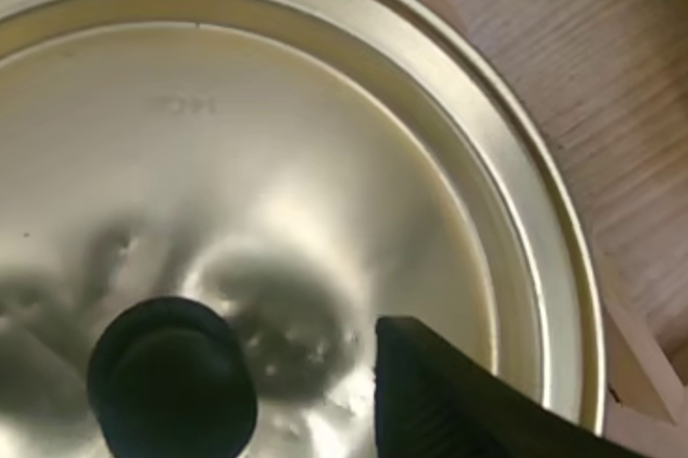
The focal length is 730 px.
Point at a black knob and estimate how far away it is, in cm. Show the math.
Pixel: (172, 387)
Endpoints: (99, 423), (246, 362)
Apparent size = sqrt((246 - 99)^2 + (423 - 362)^2) = 159 px
True size: about 2.4 cm
Depth = focal length * true size / apparent size = 730 * 2.4 / 159 = 11.0 cm
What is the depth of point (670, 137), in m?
0.227
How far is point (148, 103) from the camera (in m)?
0.141
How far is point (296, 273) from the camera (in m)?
0.139
